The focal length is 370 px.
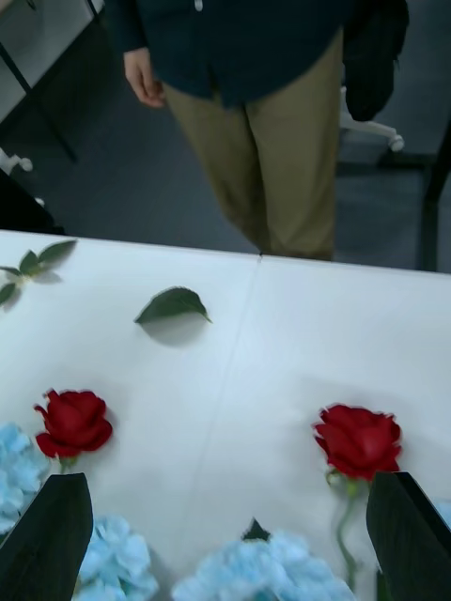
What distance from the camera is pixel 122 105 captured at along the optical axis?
2.221 metres

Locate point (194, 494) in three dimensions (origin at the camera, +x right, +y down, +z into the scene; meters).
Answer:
(-0.028, 0.213, 0.405)

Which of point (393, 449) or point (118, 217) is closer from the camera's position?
point (393, 449)

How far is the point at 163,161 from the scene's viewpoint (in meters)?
1.866

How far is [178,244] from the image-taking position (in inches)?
61.80

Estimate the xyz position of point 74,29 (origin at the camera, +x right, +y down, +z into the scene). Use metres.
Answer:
(-1.084, -2.026, 2.713)

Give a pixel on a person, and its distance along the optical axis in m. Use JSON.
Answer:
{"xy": [272, 114], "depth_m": 0.610}

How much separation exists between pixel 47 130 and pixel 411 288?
2.468 m

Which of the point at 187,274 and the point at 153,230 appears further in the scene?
the point at 153,230

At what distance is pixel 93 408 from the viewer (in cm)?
44.0

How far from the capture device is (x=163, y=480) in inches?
16.50

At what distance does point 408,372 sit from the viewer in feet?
1.373

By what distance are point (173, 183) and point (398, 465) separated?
5.339 feet

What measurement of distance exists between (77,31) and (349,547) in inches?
138.00

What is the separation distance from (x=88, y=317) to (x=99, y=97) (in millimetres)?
2291

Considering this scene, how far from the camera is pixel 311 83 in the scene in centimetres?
56.5

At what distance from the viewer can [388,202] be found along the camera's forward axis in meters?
1.467

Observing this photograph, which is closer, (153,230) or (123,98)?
(153,230)
